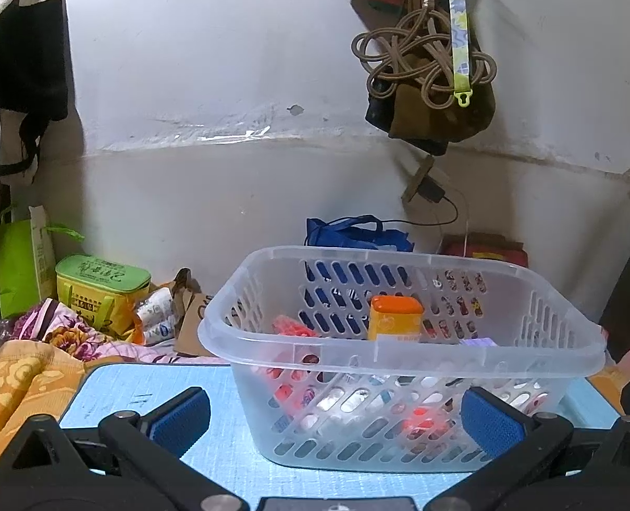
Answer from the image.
What is the distance between the camera and the blue mat at pixel (137, 396)?
A: 0.588 meters
B: 0.340 meters
B
How far is pixel (573, 292) from me, looking through this camera?
A: 1.678 meters
B: 1.063 meters
B
Estimate the camera's range to pixel (496, 228).
A: 1.014 meters
B: 0.568 meters
A
